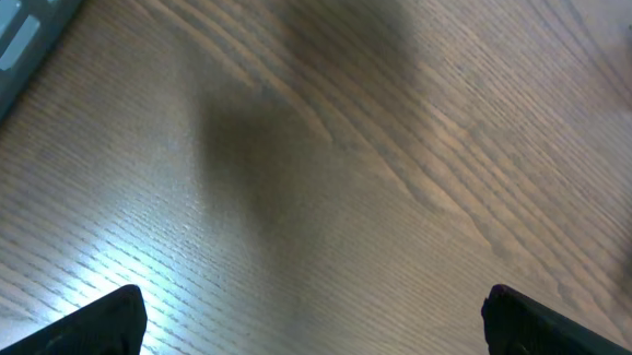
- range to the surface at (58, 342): 0.066m
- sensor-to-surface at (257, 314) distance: 0.232m
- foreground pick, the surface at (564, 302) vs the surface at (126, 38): The surface at (126, 38)
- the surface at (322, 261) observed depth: 0.245m
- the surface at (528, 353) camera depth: 0.074m
